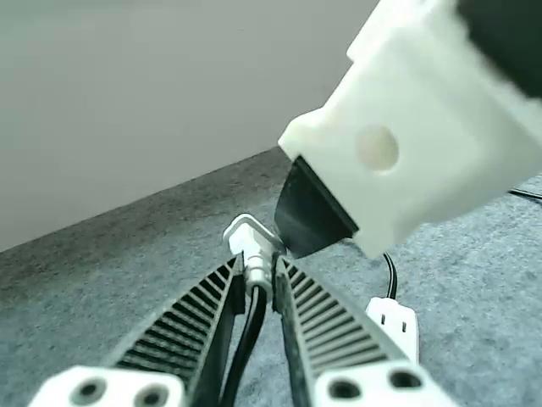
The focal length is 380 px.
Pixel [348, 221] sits 9 cm from the camera.
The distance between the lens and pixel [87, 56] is 36 cm.
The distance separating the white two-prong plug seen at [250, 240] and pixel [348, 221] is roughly 6 cm.
